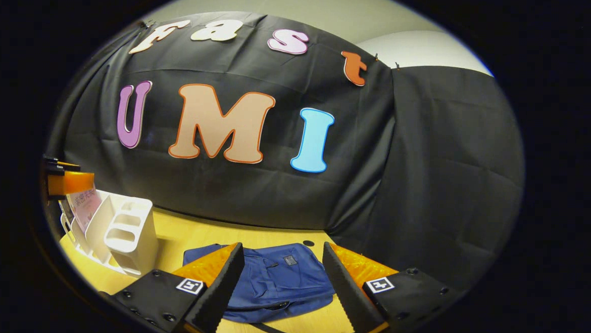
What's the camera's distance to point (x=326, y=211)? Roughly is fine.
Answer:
From the look of it, point (x=326, y=211) is 78 cm from the camera.
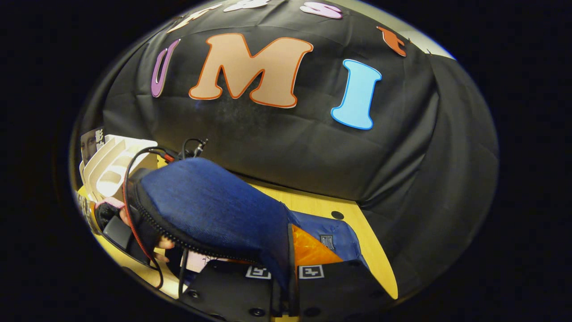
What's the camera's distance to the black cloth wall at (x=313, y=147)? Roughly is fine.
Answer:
From the look of it, the black cloth wall at (x=313, y=147) is 48 cm from the camera.
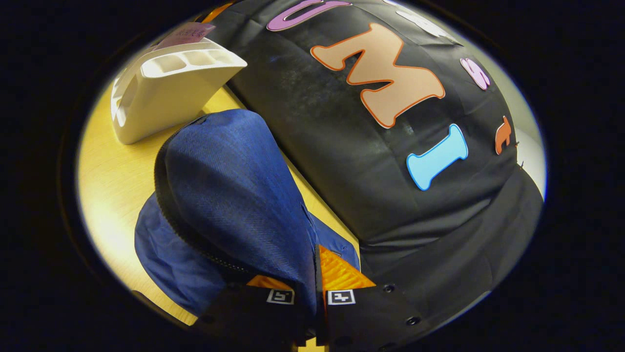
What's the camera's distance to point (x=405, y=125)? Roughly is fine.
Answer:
From the look of it, point (x=405, y=125) is 40 cm from the camera.
